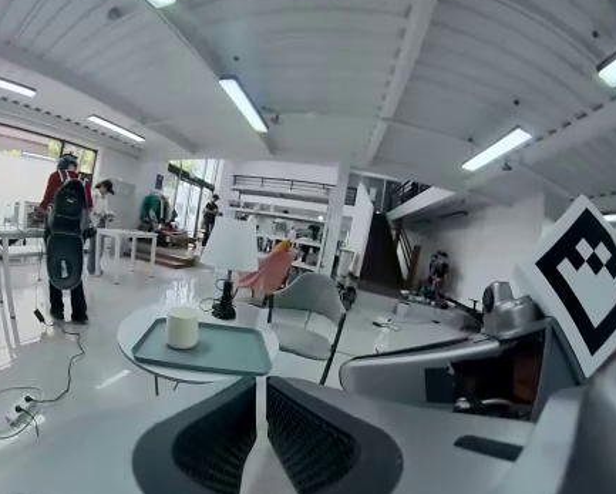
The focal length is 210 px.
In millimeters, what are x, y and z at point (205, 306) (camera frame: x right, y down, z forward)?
(-373, 219, 710)

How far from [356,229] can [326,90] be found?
4225mm

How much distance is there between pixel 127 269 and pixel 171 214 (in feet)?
7.287

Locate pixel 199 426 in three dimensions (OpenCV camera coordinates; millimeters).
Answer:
(-34, 61, 52)

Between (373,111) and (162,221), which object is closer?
(373,111)

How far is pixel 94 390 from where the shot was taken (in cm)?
65.4

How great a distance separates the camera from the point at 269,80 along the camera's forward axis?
2308 mm

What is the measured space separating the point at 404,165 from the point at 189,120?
4.047 meters

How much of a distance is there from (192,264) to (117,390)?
154.39 inches

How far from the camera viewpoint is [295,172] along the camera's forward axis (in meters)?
5.196

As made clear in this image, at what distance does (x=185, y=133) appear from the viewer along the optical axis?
3.684 metres

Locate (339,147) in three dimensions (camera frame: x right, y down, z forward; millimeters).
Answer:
(622, -1857, 3984)

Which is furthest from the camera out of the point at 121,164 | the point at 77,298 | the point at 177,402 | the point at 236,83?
the point at 121,164

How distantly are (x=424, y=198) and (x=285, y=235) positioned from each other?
4.092m

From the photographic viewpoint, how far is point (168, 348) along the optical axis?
41.6cm

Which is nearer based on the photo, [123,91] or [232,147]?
[123,91]

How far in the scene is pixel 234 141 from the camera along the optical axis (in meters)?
4.078

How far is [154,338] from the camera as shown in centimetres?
43.6

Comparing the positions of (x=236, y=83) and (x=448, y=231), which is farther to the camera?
(x=448, y=231)

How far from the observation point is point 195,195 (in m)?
5.036

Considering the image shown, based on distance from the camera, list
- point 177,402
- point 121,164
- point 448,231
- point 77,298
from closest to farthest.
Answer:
point 177,402
point 77,298
point 121,164
point 448,231

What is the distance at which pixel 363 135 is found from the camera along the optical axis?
3.426m

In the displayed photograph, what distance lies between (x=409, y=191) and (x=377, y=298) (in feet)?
13.456
